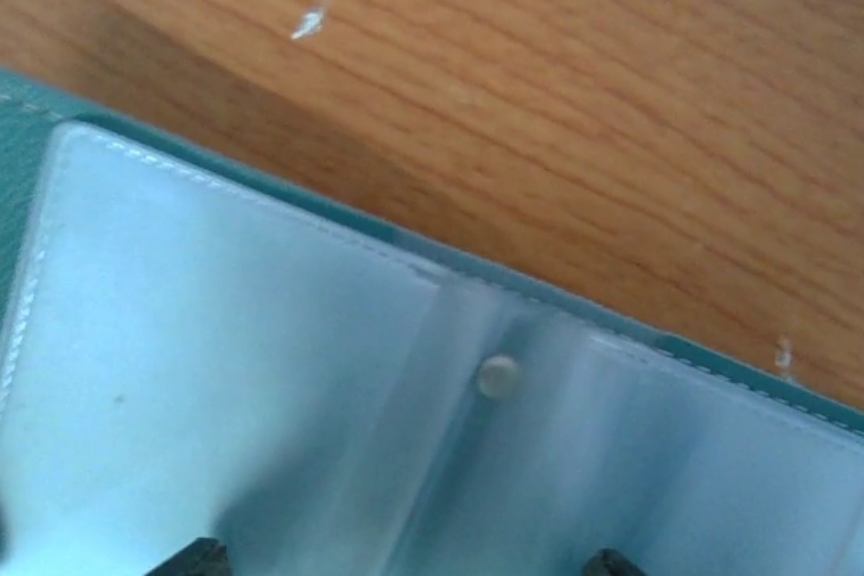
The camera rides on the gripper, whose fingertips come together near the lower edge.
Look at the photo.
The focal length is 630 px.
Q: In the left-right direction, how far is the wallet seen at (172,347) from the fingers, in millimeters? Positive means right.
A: -34
